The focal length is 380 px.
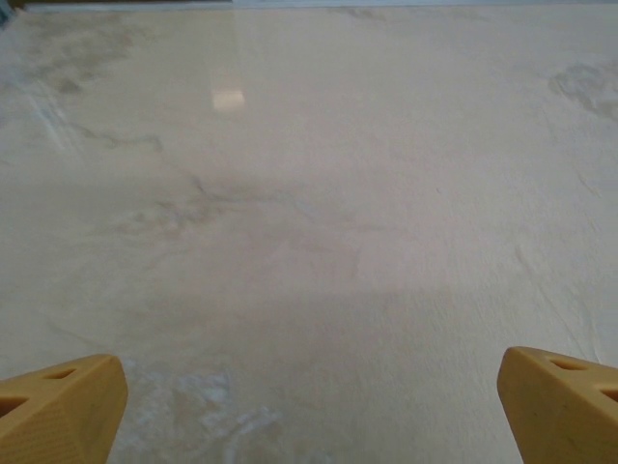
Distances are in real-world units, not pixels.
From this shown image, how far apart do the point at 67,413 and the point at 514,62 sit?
35.6 cm

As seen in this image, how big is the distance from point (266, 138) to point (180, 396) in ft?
0.515

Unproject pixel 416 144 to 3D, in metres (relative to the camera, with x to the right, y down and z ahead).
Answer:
(0.071, -0.054, 0.238)

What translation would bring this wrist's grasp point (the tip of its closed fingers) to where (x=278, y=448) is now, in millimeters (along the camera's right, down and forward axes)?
(-10, 45, 42)

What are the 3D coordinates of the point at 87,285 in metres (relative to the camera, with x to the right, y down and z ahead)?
(-0.102, 0.026, 0.175)

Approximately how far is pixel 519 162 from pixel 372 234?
11.1cm

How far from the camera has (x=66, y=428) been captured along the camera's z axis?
73mm

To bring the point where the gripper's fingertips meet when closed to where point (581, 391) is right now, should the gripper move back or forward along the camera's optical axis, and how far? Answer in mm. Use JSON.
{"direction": "back", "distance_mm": 27}

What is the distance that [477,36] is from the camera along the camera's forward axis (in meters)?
0.326

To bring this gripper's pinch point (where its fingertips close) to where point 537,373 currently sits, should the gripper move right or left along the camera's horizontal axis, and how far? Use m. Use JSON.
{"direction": "right", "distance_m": 0.048}

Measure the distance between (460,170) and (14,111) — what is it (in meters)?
0.300

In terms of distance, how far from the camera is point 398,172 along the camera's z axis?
0.222m

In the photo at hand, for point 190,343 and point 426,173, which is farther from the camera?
point 426,173

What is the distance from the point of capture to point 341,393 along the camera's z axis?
0.147 meters

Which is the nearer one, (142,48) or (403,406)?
(403,406)

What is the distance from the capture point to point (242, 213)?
0.203m

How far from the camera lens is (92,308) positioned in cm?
16.8

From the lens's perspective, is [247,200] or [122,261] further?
[247,200]

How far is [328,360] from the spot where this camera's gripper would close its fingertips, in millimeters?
65

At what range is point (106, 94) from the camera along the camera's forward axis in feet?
0.889

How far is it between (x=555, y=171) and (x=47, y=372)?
0.259 m

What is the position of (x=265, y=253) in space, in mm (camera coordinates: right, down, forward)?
(-20, 12, 187)

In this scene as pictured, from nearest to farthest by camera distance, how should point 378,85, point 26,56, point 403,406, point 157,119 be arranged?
point 403,406 < point 157,119 < point 378,85 < point 26,56

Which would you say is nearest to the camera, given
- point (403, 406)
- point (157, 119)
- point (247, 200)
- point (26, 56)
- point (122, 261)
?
point (403, 406)

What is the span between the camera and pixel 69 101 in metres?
0.266

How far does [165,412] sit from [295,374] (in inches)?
2.03

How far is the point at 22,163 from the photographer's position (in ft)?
0.742
